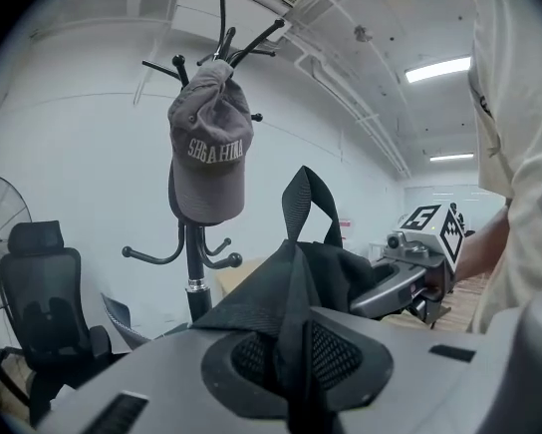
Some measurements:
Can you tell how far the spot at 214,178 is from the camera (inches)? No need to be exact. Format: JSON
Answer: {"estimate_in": 9}
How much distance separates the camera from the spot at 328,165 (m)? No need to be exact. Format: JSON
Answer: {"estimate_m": 2.01}
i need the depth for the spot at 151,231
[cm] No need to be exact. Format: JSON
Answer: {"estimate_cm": 96}
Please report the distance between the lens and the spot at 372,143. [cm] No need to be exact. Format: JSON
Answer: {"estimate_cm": 285}
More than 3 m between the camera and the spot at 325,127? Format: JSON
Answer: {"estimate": false}
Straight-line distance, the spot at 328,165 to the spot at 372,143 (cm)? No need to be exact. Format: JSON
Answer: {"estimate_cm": 197}
